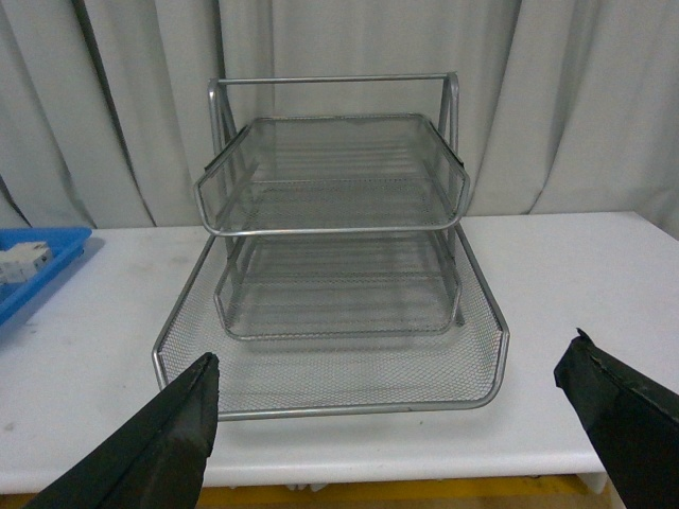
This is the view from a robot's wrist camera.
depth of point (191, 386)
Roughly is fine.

84 mm.

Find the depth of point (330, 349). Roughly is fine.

481 mm.

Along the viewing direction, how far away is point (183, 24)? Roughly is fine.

570 mm.

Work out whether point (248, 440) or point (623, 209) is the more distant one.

Point (623, 209).

